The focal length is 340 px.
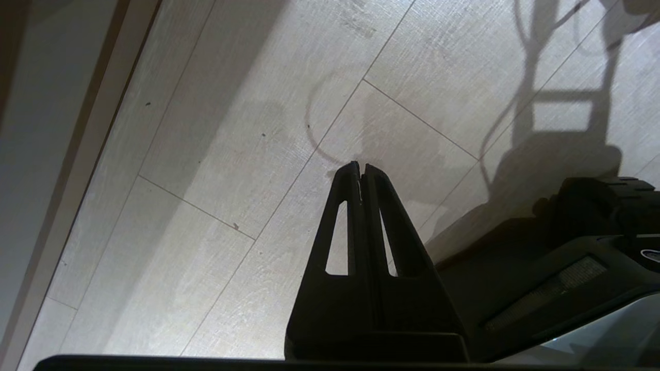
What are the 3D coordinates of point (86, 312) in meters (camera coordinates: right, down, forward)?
(-0.429, 0.216, 0.582)

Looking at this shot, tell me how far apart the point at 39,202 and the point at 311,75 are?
393 millimetres

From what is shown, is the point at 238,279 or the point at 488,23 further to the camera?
the point at 238,279

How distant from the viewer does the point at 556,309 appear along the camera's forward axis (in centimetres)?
27.9

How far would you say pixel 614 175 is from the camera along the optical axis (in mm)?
468

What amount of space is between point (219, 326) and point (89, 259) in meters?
0.241

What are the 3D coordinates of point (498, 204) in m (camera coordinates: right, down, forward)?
(0.246, 0.021, 0.489)

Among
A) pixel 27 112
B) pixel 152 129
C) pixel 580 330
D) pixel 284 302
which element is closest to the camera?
pixel 580 330

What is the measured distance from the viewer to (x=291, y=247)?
526 millimetres

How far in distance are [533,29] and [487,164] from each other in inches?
6.77

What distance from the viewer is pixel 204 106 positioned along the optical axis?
0.442m

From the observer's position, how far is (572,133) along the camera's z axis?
0.444 meters

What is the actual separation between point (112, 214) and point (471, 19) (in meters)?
0.569

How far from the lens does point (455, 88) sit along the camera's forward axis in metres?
0.426

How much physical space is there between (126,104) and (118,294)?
1.096ft

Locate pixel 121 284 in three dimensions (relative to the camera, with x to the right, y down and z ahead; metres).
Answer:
(-0.354, 0.160, 0.563)

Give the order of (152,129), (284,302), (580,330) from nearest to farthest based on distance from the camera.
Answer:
(580,330), (152,129), (284,302)

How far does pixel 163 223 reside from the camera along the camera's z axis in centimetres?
51.6

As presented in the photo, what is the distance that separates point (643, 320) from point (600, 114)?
0.295 m

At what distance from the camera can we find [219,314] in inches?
23.00

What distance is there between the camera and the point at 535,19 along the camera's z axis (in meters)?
0.392

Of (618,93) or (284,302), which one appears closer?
(618,93)

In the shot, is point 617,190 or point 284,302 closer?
point 617,190
